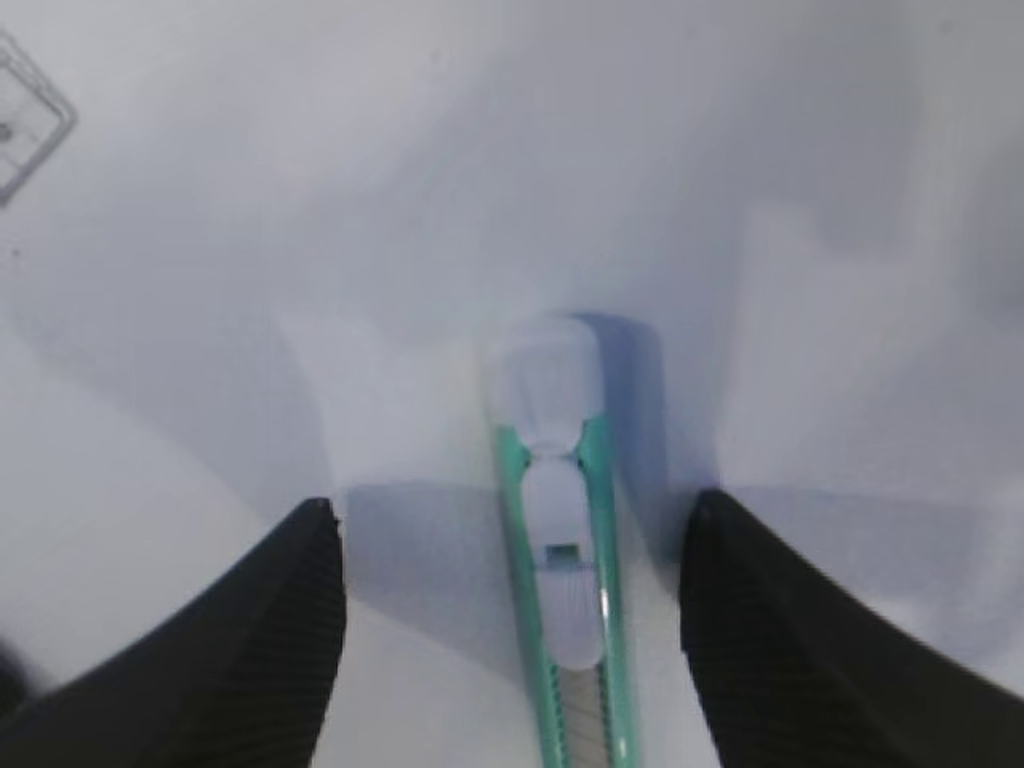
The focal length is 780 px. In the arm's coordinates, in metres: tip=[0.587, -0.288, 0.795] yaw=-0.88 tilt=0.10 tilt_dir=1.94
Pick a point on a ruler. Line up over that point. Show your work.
Ruler: pixel (24, 120)
Where the gripper would land: (507, 518)
Gap right in the image ≈ -0.067 m
Gap up in the image ≈ 0.058 m
Image right, in the arm's axes = (cos(yaw), sin(yaw)) = (cos(-0.88), sin(-0.88)) = (0.637, -0.771)
Image up, in the arm's axes = (-sin(yaw), cos(yaw)) = (0.771, 0.637)
Move = gap right × image right + gap up × image up = -0.067 × (0.637, -0.771) + 0.058 × (0.771, 0.637) = (0.002, 0.089) m
Target = tip + move = (0.587, -0.288) + (0.002, 0.089) = (0.589, -0.199) m
Length of the move = √(0.002² + 0.089²) = 0.089 m
Lined up before moving (within 0.02 m)? 0.089 ≥ 0.02, so no
